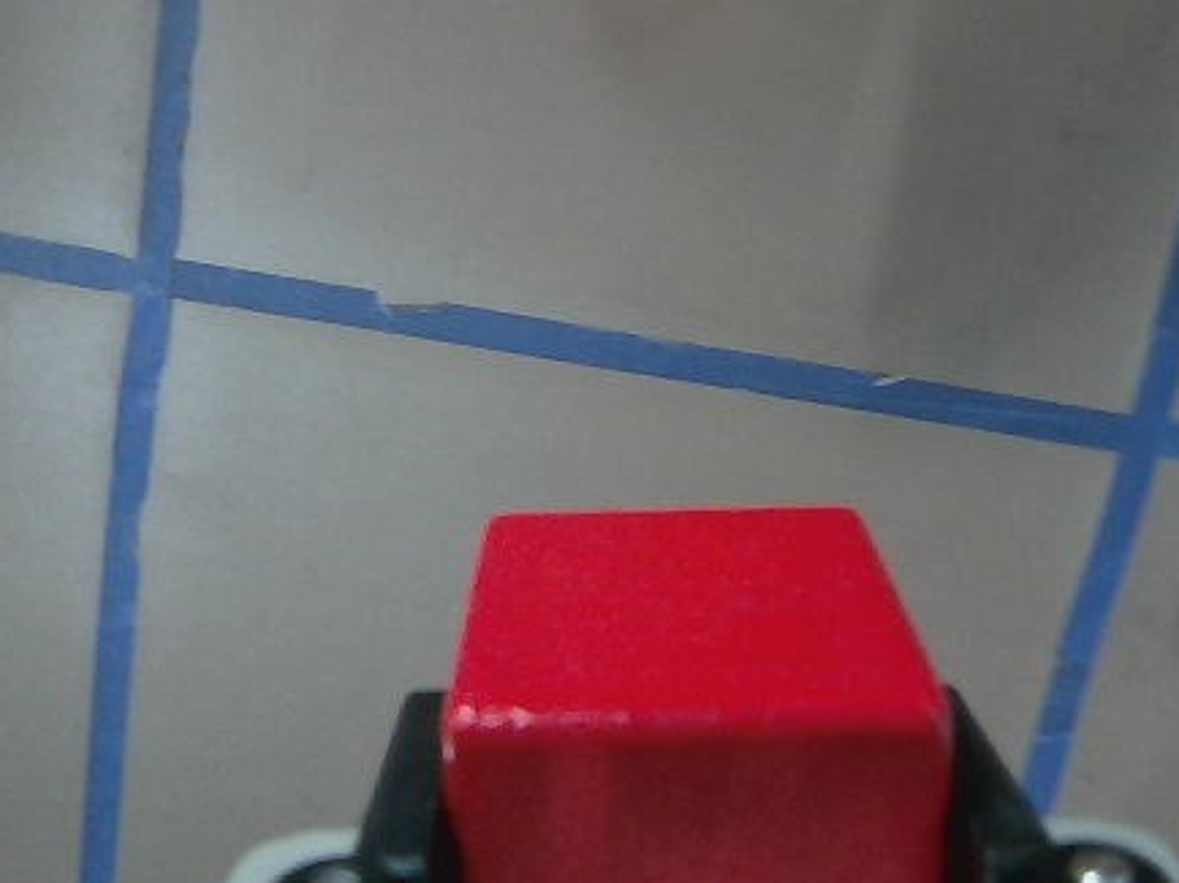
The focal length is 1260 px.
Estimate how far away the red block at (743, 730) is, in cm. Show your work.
Physical size ≈ 4.9 cm
Edge pixels: (444, 730), (949, 730)
Size in the image = 949 − 444 = 505 px
Distance = focal length × physical size ÷ size in the image = 1260 × 4.9 ÷ 505 = 12.2 cm
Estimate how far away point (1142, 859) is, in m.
0.11
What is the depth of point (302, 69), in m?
0.29
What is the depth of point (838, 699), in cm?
12.3
